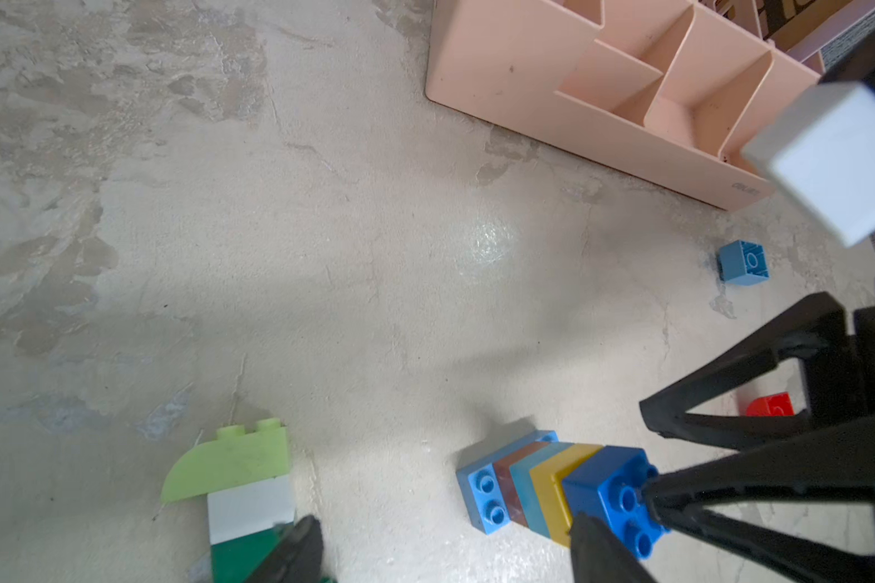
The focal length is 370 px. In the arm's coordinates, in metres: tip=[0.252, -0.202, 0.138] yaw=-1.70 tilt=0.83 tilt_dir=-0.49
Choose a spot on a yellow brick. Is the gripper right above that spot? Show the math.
Yellow brick: at (551, 471)
Where the gripper would land: (375, 488)
Error right in the picture: about 0.066 m
Error up in the picture: about 0.010 m
Picture right, in the arm's axes = (cos(yaw), sin(yaw)) = (cos(-1.70), sin(-1.70)) = (-0.129, -0.992)
Picture up, in the arm's axes = (-sin(yaw), cos(yaw)) = (0.992, -0.129)
Move = error right * picture right + error up * picture up = 0.066 * (-0.129, -0.992) + 0.010 * (0.992, -0.129) = (0.001, -0.067) m
New position = tip + move = (0.252, -0.202) + (0.001, -0.067) = (0.253, -0.269) m
Distance to move = sqrt(0.001^2 + (-0.067)^2) = 0.067 m
Lined up (within 0.02 m)? 0.067 >= 0.02, so no
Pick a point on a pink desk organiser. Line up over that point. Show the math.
Pink desk organiser: at (640, 84)
Where the gripper would land: (375, 488)
Error right in the picture: about 0.160 m
Error up in the picture: about 0.250 m
Picture right, in the arm's axes = (cos(yaw), sin(yaw)) = (cos(-1.70), sin(-1.70)) = (-0.129, -0.992)
Picture up, in the arm's axes = (-sin(yaw), cos(yaw)) = (0.992, -0.129)
Move = error right * picture right + error up * picture up = 0.160 * (-0.129, -0.992) + 0.250 * (0.992, -0.129) = (0.227, -0.191) m
New position = tip + move = (0.252, -0.202) + (0.227, -0.191) = (0.479, -0.393) m
Distance to move = sqrt(0.227^2 + (-0.191)^2) = 0.297 m
Lined up to begin with (within 0.02 m)? 0.297 >= 0.02, so no
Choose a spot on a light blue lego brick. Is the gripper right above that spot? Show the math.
Light blue lego brick: at (477, 480)
Where the gripper would land: (375, 488)
Error right in the picture: about 0.053 m
Error up in the picture: about 0.003 m
Picture right, in the arm's axes = (cos(yaw), sin(yaw)) = (cos(-1.70), sin(-1.70)) = (-0.129, -0.992)
Picture up, in the arm's axes = (-sin(yaw), cos(yaw)) = (0.992, -0.129)
Move = error right * picture right + error up * picture up = 0.053 * (-0.129, -0.992) + 0.003 * (0.992, -0.129) = (-0.004, -0.053) m
New position = tip + move = (0.252, -0.202) + (-0.004, -0.053) = (0.248, -0.255) m
Distance to move = sqrt((-0.004)^2 + (-0.053)^2) = 0.053 m
Lined up (within 0.02 m)? 0.053 >= 0.02, so no
